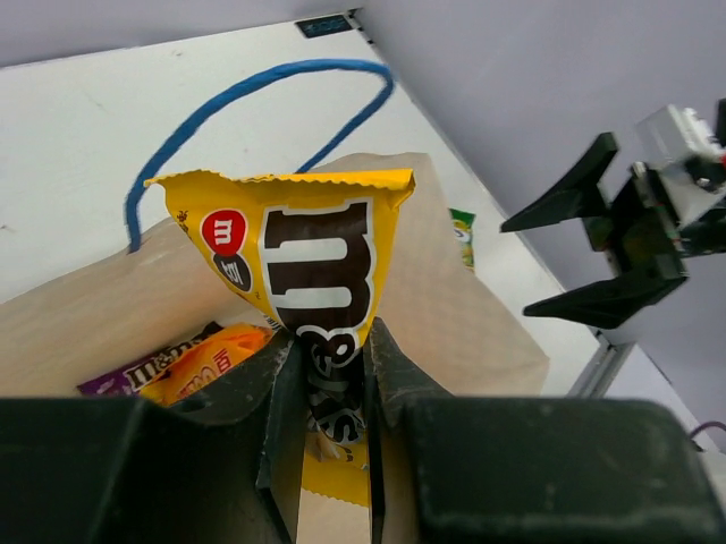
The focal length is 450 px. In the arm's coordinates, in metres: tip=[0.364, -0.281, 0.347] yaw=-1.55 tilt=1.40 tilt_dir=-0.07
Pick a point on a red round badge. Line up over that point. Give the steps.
Red round badge: pixel (224, 232)
Where the gripper would land: (338, 326)
Error right in the image ≈ -0.044 m
Error up in the image ≈ 0.012 m
Image right, in the arm's axes = (cos(yaw), sin(yaw)) = (cos(-1.55), sin(-1.55)) = (0.021, -1.000)
Image up, in the arm's axes = (-sin(yaw), cos(yaw)) = (1.000, 0.021)
Move = error right × image right + error up × image up = -0.044 × (0.021, -1.000) + 0.012 × (1.000, 0.021) = (0.011, 0.044) m
Goal = tip + move = (0.364, -0.281) + (0.011, 0.044) = (0.375, -0.237) m
Length of the move = √(0.011² + 0.044²) = 0.045 m
Lined up to begin with (within 0.02 m)? 0.045 ≥ 0.02, so no
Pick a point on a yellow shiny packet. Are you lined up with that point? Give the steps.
Yellow shiny packet: pixel (312, 273)
Where the gripper would land: (338, 326)
Error right in the image ≈ -0.021 m
Error up in the image ≈ 0.000 m
Image right, in the arm's axes = (cos(yaw), sin(yaw)) = (cos(-1.55), sin(-1.55)) = (0.021, -1.000)
Image up, in the arm's axes = (-sin(yaw), cos(yaw)) = (1.000, 0.021)
Move = error right × image right + error up × image up = -0.021 × (0.021, -1.000) + 0.000 × (1.000, 0.021) = (0.000, 0.021) m
Goal = tip + move = (0.364, -0.281) + (0.000, 0.021) = (0.364, -0.260) m
Length of the move = √(0.000² + 0.021²) = 0.021 m
Lined up (within 0.02 m)? 0.021 ≥ 0.02, so no
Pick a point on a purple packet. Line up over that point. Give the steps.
Purple packet: pixel (126, 377)
Where the gripper would land: (338, 326)
Error right in the image ≈ -0.069 m
Error up in the image ≈ 0.045 m, after correcting for the viewing angle (in raw pixels, the point is below the landing spot)
Image right, in the arm's axes = (cos(yaw), sin(yaw)) = (cos(-1.55), sin(-1.55)) = (0.021, -1.000)
Image up, in the arm's axes = (-sin(yaw), cos(yaw)) = (1.000, 0.021)
Move = error right × image right + error up × image up = -0.069 × (0.021, -1.000) + 0.045 × (1.000, 0.021) = (0.044, 0.070) m
Goal = tip + move = (0.364, -0.281) + (0.044, 0.070) = (0.408, -0.211) m
Length of the move = √(0.044² + 0.070²) = 0.083 m
Lined up to begin with (within 0.02 m)? 0.083 ≥ 0.02, so no
